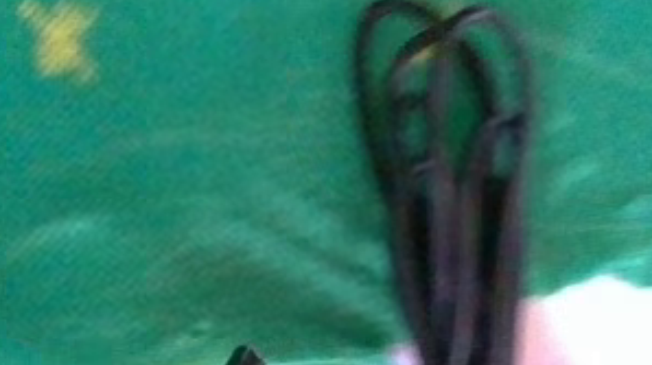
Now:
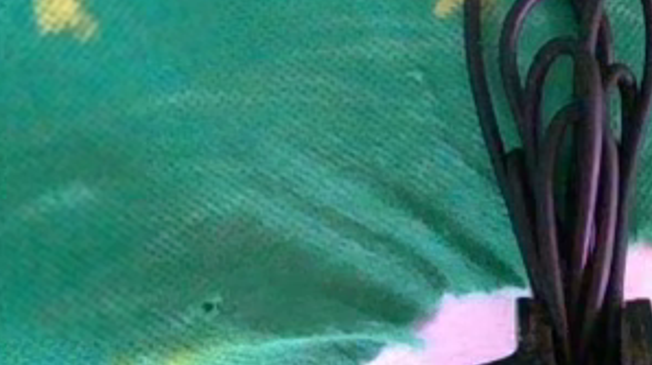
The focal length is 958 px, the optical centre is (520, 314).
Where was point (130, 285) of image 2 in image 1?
[121, 312]
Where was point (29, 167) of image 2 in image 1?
[28, 200]
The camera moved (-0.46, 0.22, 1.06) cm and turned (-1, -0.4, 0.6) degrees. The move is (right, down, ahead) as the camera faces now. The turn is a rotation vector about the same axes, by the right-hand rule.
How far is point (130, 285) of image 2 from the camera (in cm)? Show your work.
Match in image 1: (121, 312)
Lens distortion: small
Without the rotation = (121, 312) rotated by (1, 0.4, -0.6) degrees = (129, 299)
Parallax in y = 299 - 285 = 14 px
Pixels from centre = 299 - 314 = -15 px
Depth = (focal length * move down - pixels from centre * move ahead) / parallax = (958 * 0.22 - (-15) * 1.06) / 14 = (210.76 - (-15.9)) / 14 = 226.66 / 14 = 16.2 cm
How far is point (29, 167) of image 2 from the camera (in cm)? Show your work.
Match in image 1: (28, 200)
Lens distortion: small
Without the rotation = (28, 200) rotated by (1, 0.4, -0.6) degrees = (34, 189)
Parallax in y = 189 - 167 = 22 px
Pixels from centre = 189 - 314 = -125 px
Depth = (focal length * move down - pixels from centre * move ahead) / parallax = (958 * 0.22 - (-125) * 1.06) / 22 = (210.76 - (-132.5)) / 22 = 343.26 / 22 = 15.6 cm
